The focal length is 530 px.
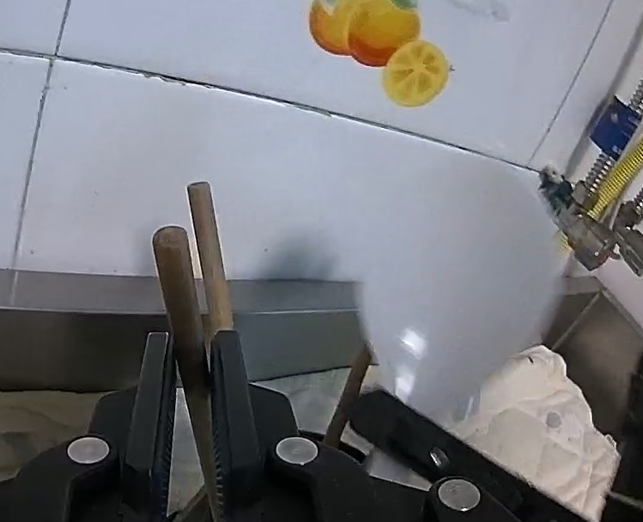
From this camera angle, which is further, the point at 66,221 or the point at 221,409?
the point at 66,221

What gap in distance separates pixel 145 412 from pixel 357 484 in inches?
1.60

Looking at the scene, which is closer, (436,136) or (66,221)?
(66,221)

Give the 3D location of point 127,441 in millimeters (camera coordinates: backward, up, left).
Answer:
(-85, -33, 32)

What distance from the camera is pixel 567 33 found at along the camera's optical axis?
0.303 metres

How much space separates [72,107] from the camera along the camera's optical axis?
7.35 inches

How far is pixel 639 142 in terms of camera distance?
16.19 inches

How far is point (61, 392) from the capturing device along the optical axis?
0.833 feet

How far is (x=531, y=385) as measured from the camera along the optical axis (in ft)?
1.766

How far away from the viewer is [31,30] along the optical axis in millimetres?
157

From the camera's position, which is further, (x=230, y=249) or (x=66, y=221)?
(x=230, y=249)

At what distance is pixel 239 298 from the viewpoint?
0.289 m

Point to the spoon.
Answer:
(451, 289)

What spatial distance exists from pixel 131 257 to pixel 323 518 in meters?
0.210

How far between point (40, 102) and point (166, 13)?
6.1cm

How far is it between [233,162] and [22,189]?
0.099 meters

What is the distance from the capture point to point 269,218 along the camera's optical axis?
11.12 inches

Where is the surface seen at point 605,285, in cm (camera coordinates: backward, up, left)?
(-62.0, -4.0, -37.5)
